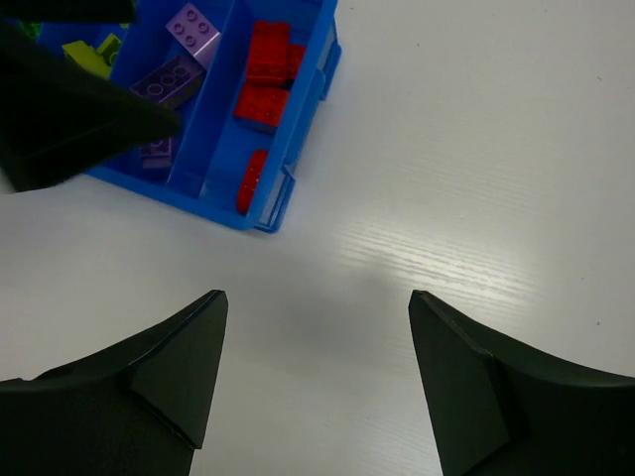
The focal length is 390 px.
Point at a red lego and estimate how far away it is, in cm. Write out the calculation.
Position in the image: (268, 59)
Endpoints: (265, 85), (271, 23)
Span in the image = √((271 - 265)² + (85 - 23)²) = 62 px
Physical span ≈ 5.5 cm
Distance = focal length · physical span / span in the image = 390 · 5.5 / 62 = 34.6 cm
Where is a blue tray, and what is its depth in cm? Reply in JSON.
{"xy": [201, 183], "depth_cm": 37.1}
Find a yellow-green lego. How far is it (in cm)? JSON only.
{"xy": [77, 52], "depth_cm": 35.5}
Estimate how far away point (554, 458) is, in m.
0.062
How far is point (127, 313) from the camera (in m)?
0.379
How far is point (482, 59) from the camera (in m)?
0.351
